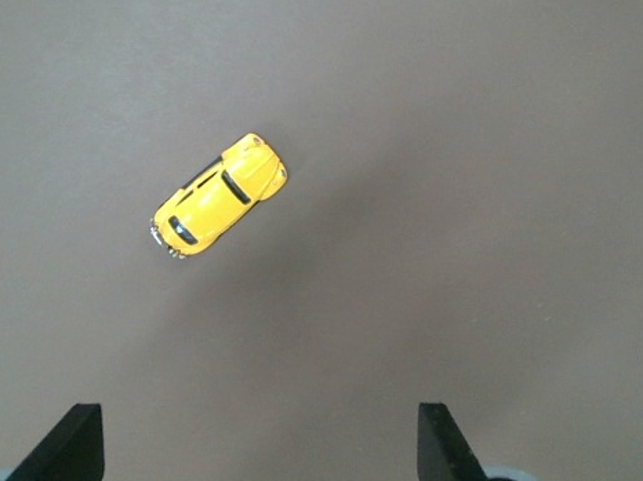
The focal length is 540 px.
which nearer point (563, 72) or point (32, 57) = point (32, 57)
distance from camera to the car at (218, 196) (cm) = 38.6
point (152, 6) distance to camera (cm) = 37.2
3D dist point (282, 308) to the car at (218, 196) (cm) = 11.3
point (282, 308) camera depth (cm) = 44.4
